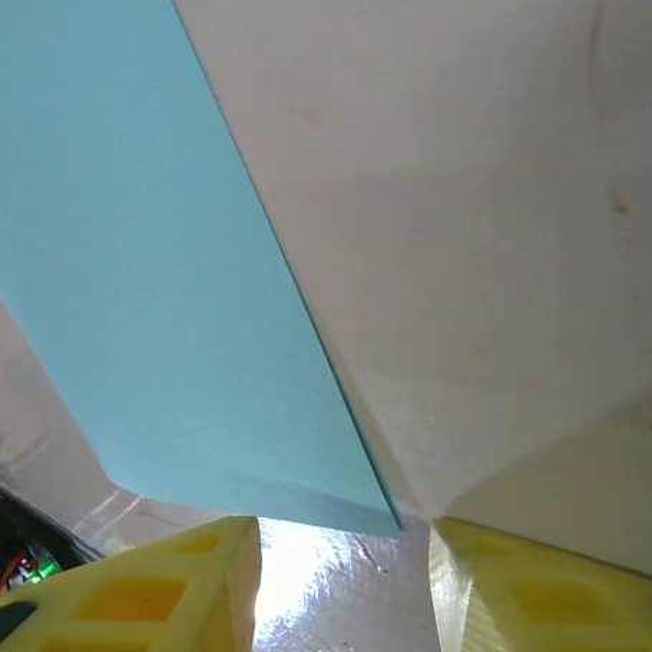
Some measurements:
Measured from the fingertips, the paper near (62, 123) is 84 millimeters away.
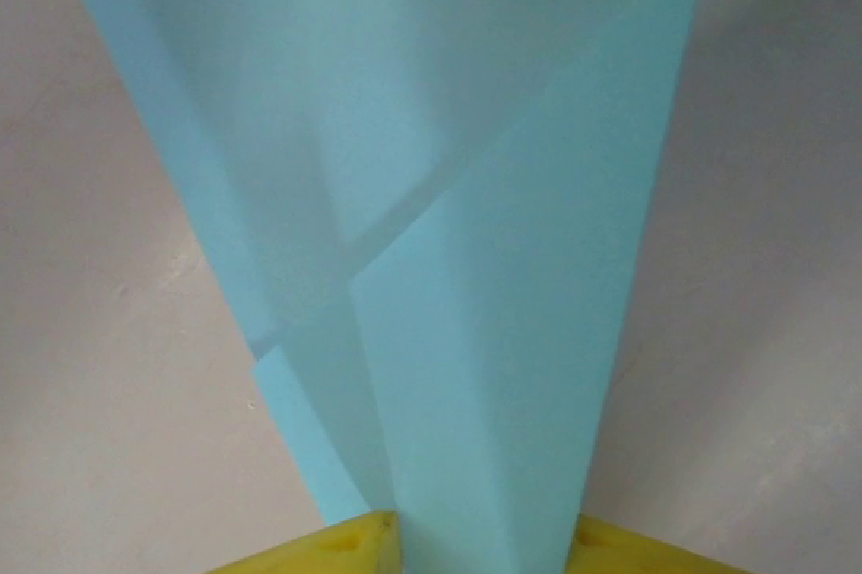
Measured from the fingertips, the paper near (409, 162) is 68 millimeters away.
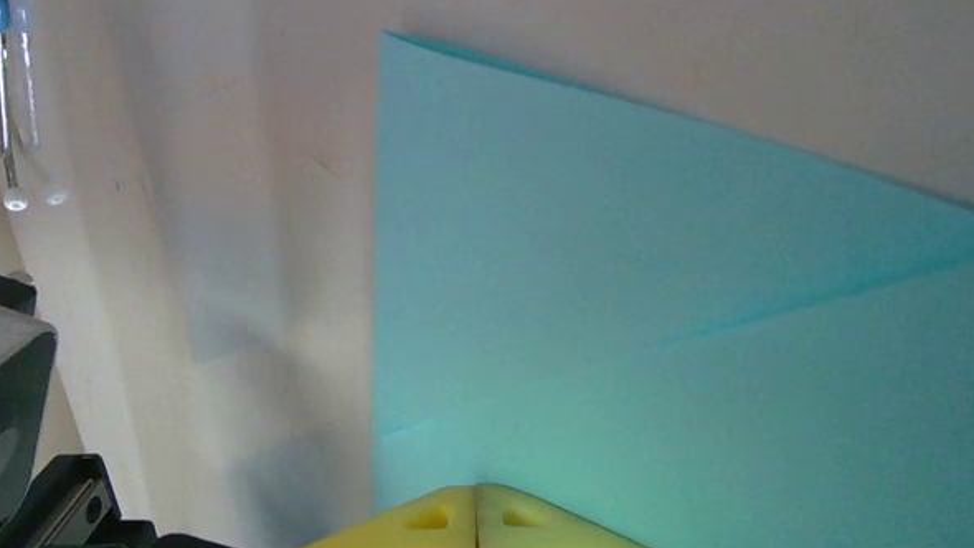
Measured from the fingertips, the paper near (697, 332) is 49 millimeters away.
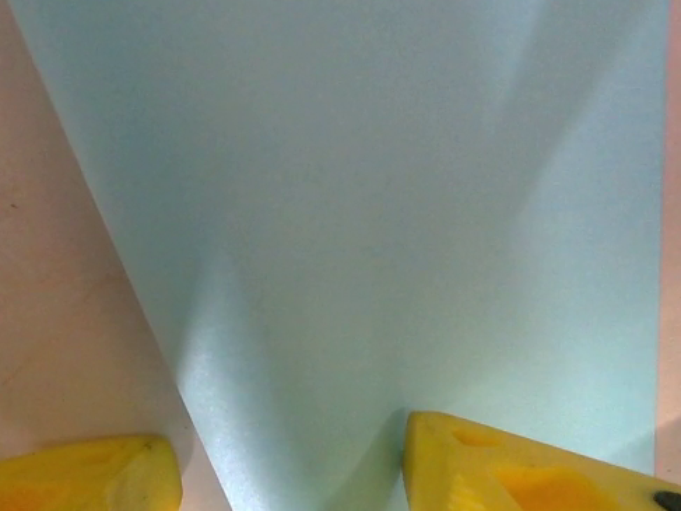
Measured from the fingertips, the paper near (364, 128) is 54 millimeters away.
